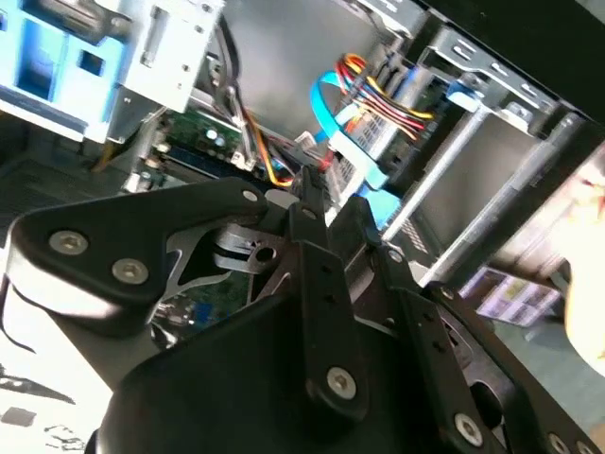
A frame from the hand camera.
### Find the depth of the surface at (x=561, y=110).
Somewhere near 20.4 centimetres.

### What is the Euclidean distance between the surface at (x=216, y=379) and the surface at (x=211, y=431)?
0.9 centimetres

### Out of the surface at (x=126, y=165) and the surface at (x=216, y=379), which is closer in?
the surface at (x=216, y=379)

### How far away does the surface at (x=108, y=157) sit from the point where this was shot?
Roughly 34.5 centimetres from the viewpoint.

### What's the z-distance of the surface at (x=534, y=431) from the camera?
Maybe 7.9 centimetres.

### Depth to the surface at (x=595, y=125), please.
Roughly 20.6 centimetres from the viewpoint.

